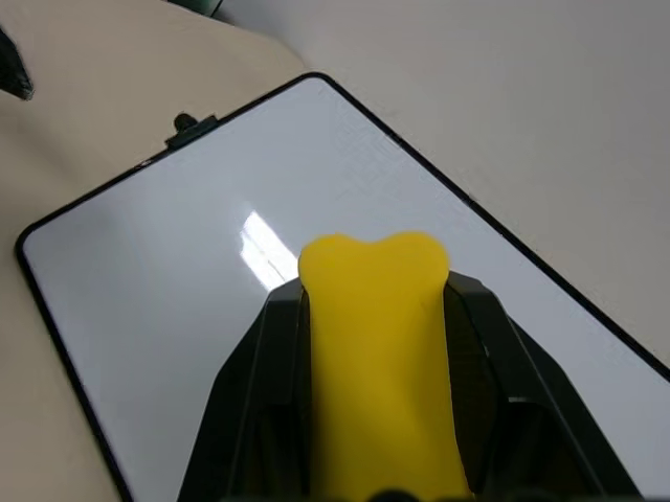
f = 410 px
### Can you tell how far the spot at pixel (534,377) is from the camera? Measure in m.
0.063

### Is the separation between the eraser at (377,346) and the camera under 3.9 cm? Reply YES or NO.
NO

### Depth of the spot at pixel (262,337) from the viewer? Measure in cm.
7.2

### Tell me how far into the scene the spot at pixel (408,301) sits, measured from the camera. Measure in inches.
3.4

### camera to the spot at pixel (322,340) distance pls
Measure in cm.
8.5

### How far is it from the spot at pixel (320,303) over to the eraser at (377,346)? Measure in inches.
0.6

